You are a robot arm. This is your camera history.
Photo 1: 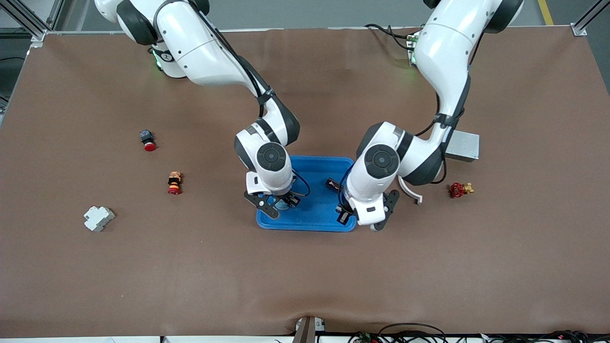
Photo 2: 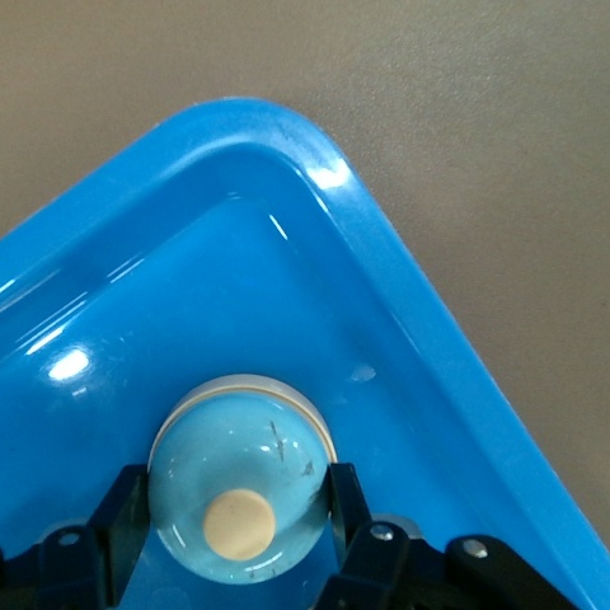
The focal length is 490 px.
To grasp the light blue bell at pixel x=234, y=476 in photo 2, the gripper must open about 5.3 centimetres.
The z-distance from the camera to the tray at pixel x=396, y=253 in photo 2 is 14.0 centimetres.
